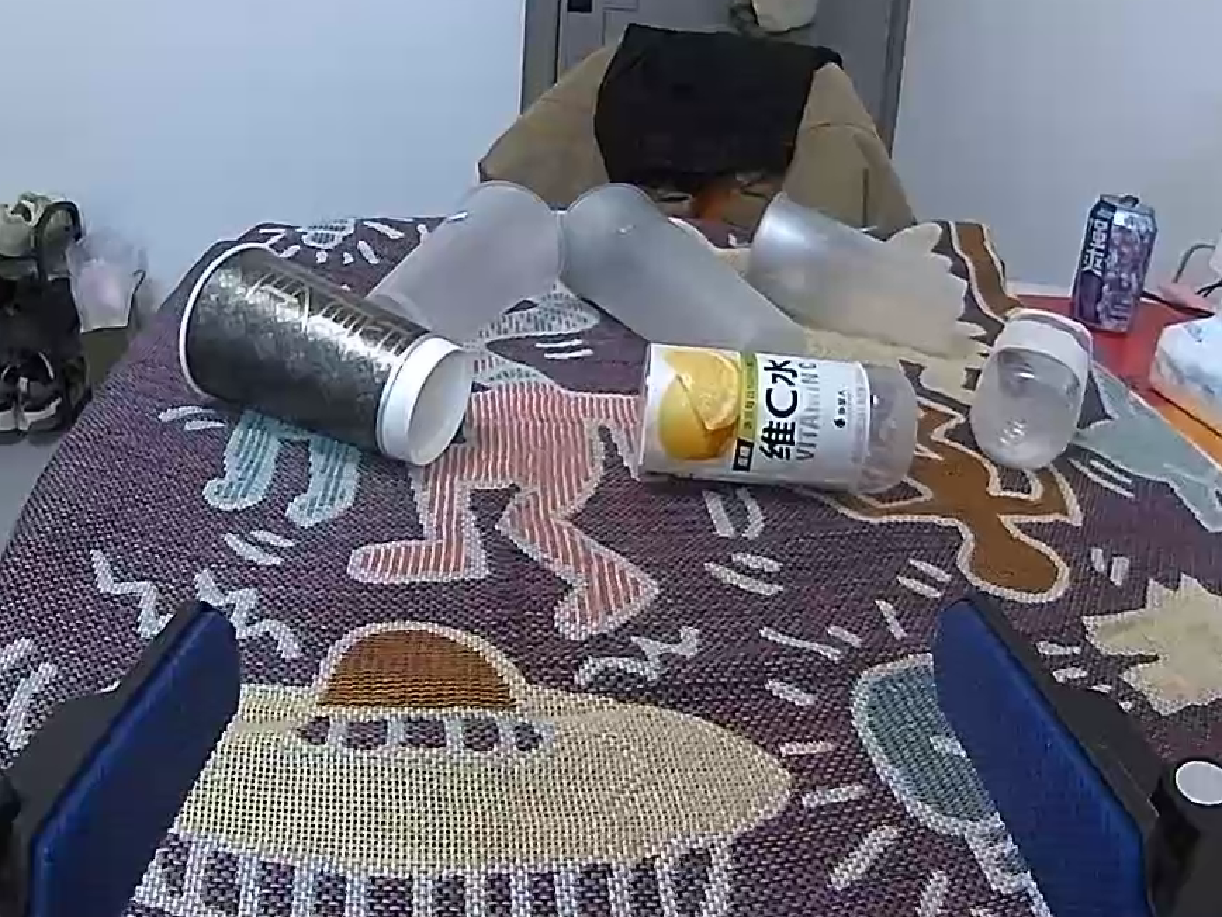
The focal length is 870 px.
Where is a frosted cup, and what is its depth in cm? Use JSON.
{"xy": [650, 270], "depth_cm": 54.4}
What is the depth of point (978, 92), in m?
1.62
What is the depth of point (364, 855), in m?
0.22
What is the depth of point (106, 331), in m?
1.70
